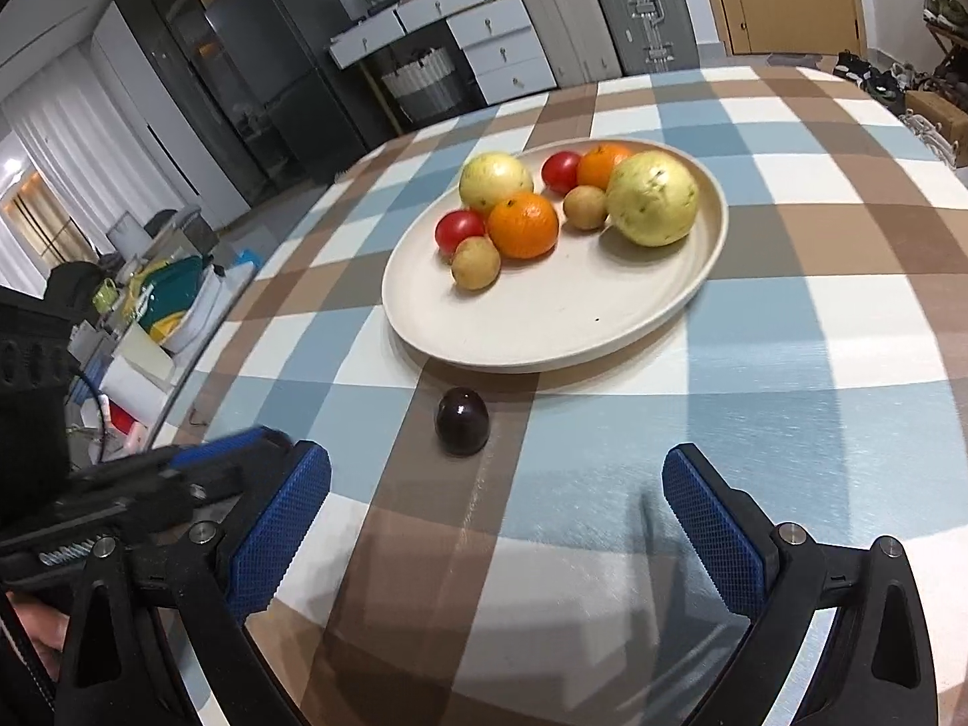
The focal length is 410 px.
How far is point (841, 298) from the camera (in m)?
0.143
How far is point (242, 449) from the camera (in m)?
0.149
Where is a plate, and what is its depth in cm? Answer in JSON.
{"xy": [600, 292], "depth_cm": 20.2}
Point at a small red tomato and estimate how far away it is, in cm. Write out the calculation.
Position in the image: (456, 226)
Edge pixels: (436, 242), (480, 215)
Size in the image = √((480 - 436)² + (242 - 215)²) = 52 px
Actual size ≈ 3.2 cm
Distance = focal length · actual size / size in the image = 410 · 3.2 / 52 = 25.2 cm
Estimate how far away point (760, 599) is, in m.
0.053
